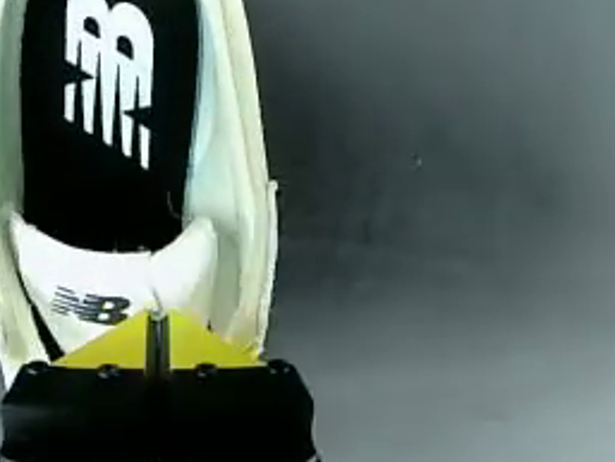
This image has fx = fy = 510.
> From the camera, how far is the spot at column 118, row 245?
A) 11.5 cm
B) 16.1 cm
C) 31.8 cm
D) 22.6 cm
B
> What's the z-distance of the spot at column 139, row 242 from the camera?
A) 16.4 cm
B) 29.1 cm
A
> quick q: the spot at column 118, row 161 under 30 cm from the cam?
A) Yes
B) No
A
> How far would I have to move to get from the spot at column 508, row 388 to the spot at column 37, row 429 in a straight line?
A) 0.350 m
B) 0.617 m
A
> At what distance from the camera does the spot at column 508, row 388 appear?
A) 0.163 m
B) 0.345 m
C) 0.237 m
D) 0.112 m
B
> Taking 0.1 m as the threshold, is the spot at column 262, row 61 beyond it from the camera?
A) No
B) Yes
B
